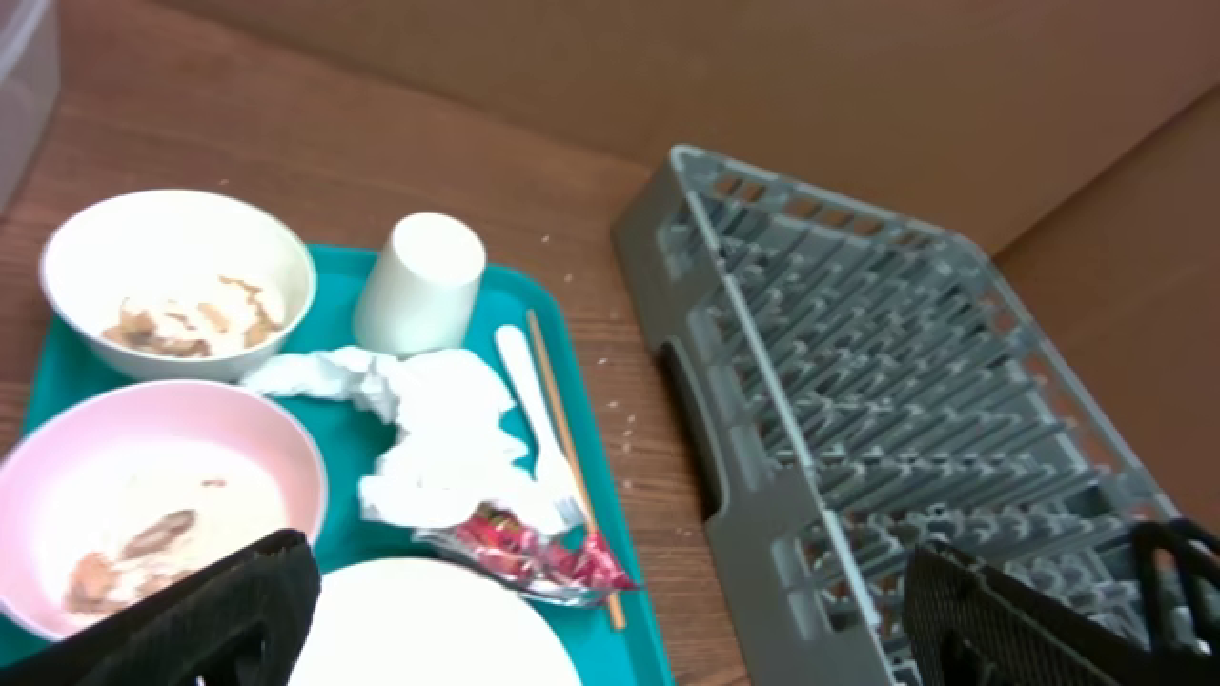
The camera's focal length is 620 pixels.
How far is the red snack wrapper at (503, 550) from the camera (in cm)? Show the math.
Real size: about 12.4 cm
Endpoints: (417, 529), (635, 583)
Size in the image = sqrt((635 - 417)^2 + (583 - 529)^2) = 225 px
Depth = focal length * real size / size in the image = 620 * 12.4 / 225 = 34.2 cm
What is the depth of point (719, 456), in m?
0.452
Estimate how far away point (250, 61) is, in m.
0.518
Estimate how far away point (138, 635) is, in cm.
6.2
